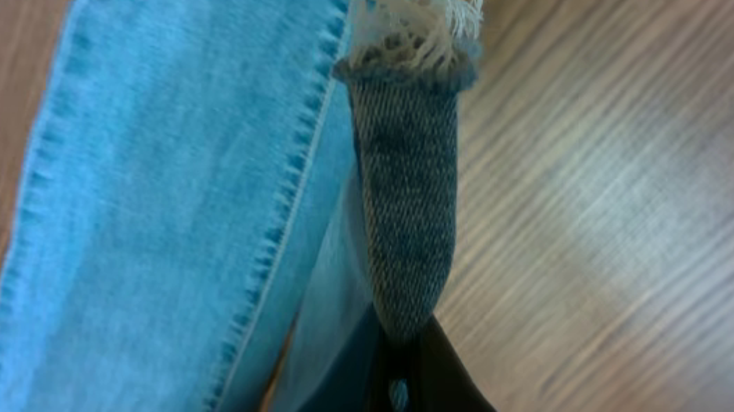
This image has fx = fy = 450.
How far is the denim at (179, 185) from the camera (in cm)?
23.4
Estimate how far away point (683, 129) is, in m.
0.209
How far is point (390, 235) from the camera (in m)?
0.083
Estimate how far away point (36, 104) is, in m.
0.222
